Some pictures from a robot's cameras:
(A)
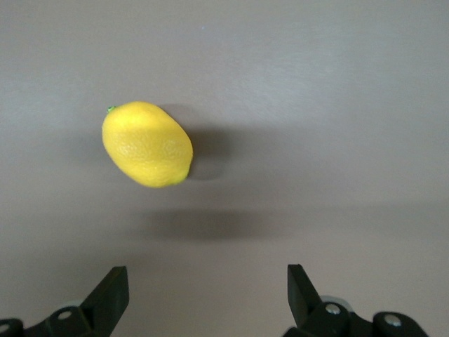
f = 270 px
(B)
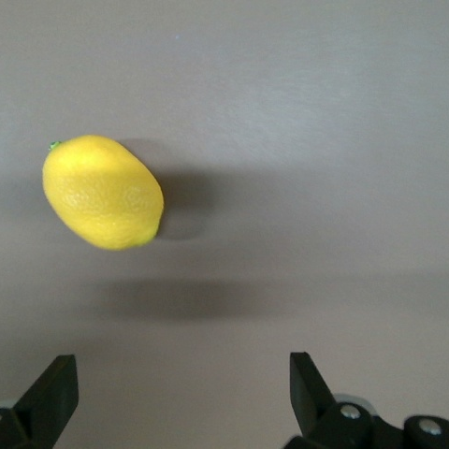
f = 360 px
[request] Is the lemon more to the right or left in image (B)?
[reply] left
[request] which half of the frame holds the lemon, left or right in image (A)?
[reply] left
